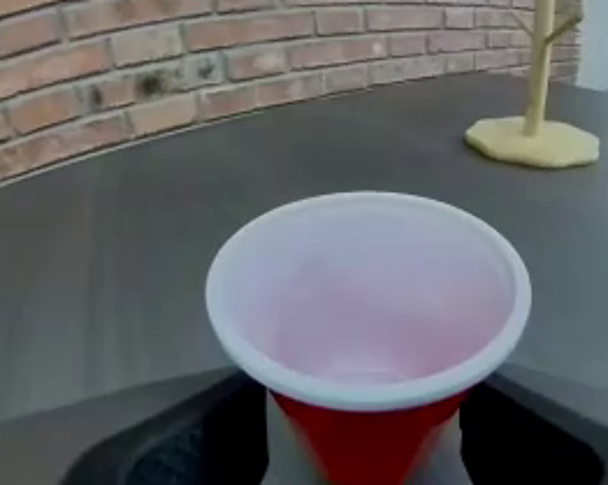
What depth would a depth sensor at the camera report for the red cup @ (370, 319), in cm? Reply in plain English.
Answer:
From where the picture was taken, the red cup @ (370, 319) is about 10.7 cm away.
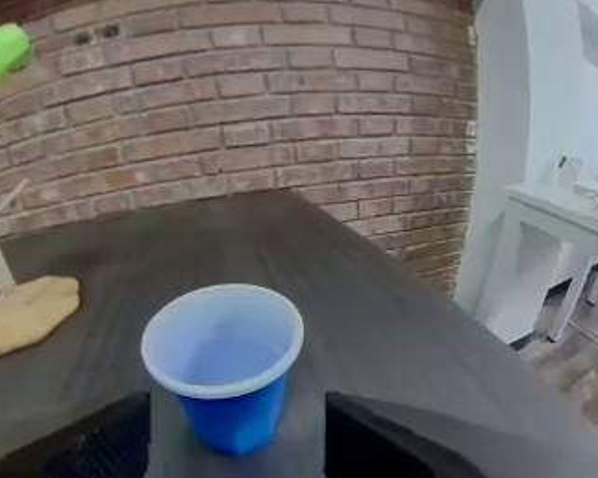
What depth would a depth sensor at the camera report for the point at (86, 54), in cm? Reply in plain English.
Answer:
From where the picture was taken, the point at (86, 54) is about 47.2 cm away.
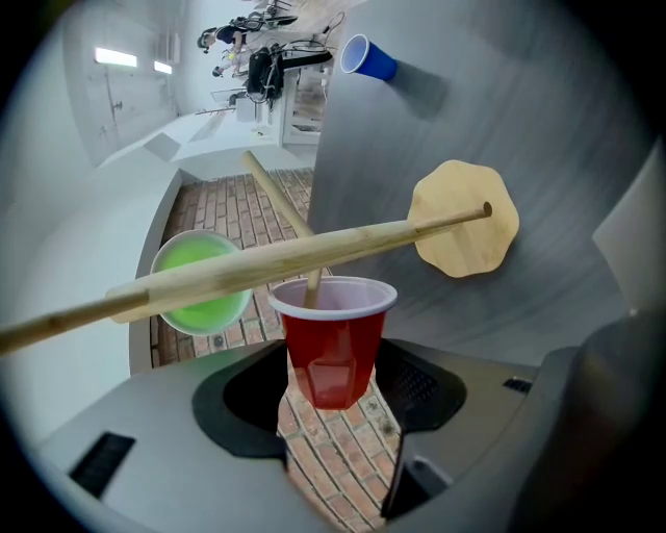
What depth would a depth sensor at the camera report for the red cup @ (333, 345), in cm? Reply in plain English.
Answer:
From where the picture was taken, the red cup @ (333, 345) is about 6.6 cm away.
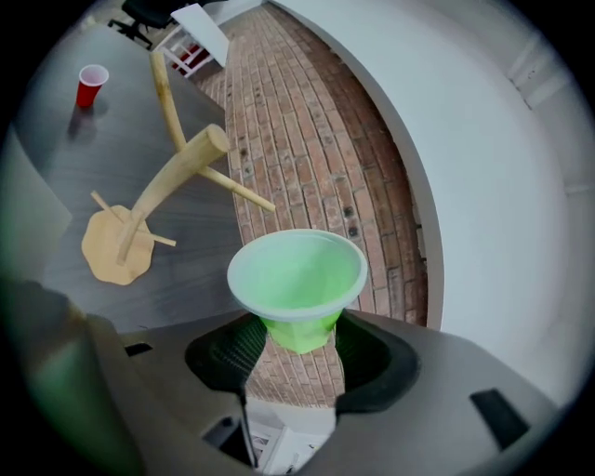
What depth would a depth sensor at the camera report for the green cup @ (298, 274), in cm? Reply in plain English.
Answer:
From where the picture was taken, the green cup @ (298, 274) is about 9.9 cm away.
